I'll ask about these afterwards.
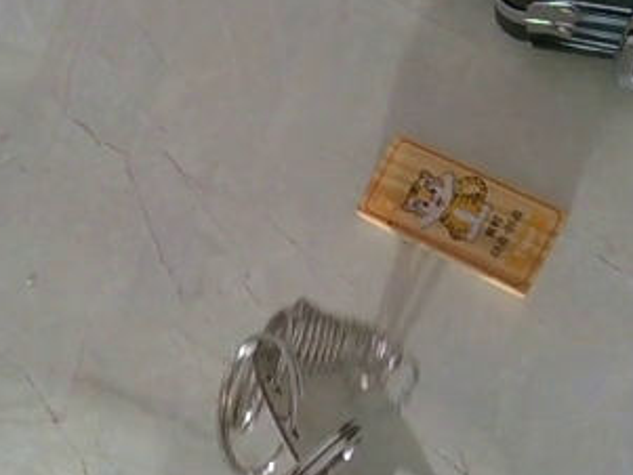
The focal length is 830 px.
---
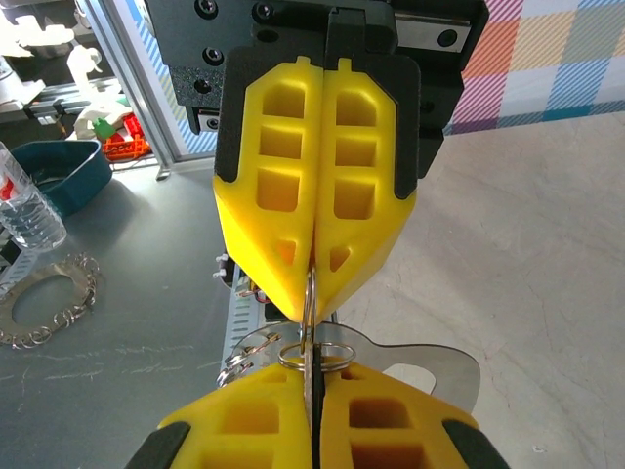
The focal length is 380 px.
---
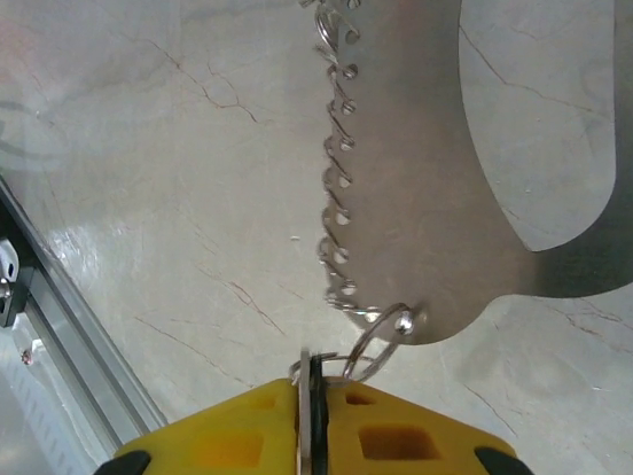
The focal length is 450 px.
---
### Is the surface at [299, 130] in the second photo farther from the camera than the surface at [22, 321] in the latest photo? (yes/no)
no

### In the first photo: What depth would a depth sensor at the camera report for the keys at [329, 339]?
11.1 inches

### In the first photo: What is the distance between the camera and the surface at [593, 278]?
10.6 inches

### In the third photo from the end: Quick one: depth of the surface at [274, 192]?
11.6 inches

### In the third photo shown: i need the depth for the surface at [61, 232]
10.5 inches

